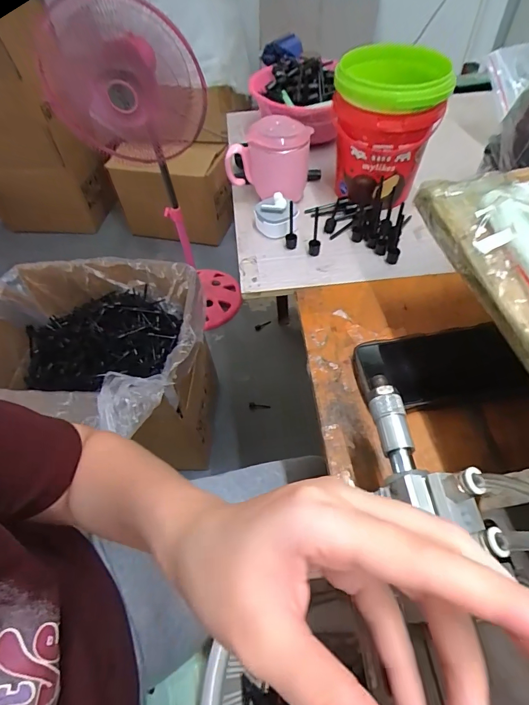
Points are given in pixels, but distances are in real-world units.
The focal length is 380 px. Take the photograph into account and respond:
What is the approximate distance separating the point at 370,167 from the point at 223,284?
3.306ft

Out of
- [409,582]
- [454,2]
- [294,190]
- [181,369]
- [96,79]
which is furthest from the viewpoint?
[454,2]

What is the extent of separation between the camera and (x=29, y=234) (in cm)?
184.7

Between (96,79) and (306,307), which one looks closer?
(306,307)

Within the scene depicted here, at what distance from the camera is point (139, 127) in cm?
88.1

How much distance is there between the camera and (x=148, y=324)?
91.6cm

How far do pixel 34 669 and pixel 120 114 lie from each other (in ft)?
3.197

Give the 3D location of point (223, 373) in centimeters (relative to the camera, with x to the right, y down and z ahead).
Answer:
(-13.6, 6.8, 127.8)

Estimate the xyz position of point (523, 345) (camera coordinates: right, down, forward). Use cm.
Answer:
(16.0, -0.4, 23.2)

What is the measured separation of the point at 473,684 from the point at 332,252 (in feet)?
1.473

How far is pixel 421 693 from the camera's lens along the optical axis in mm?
133

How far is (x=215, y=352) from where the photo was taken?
132.0 cm

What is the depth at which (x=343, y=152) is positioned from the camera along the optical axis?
1.613 ft

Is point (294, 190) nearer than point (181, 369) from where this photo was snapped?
Yes

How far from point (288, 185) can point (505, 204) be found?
0.317m

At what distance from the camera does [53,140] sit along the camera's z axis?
1.487 metres

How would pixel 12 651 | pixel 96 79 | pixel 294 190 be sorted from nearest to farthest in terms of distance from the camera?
pixel 12 651, pixel 294 190, pixel 96 79

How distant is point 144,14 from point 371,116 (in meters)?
0.613

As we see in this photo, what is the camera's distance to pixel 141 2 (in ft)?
2.469

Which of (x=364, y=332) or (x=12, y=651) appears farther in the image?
(x=364, y=332)

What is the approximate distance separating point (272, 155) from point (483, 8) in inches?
52.55

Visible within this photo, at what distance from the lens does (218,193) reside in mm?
1471

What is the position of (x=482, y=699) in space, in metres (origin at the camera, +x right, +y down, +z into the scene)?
(0.069, 0.110, 0.117)
